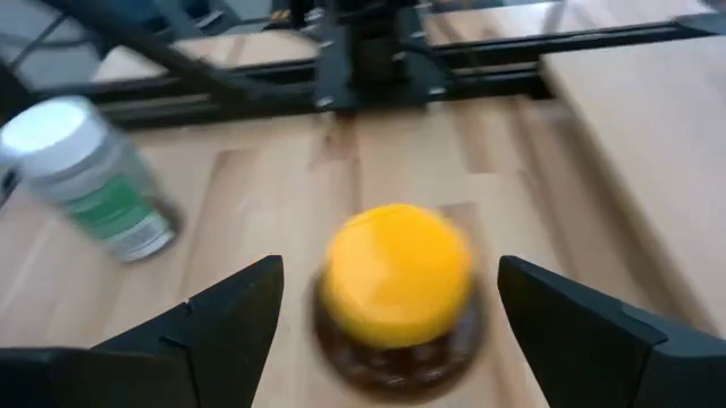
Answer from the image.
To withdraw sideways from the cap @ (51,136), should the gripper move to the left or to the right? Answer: right
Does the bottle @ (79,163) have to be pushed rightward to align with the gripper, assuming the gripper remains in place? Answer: yes
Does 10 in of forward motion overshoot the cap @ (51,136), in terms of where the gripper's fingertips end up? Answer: yes
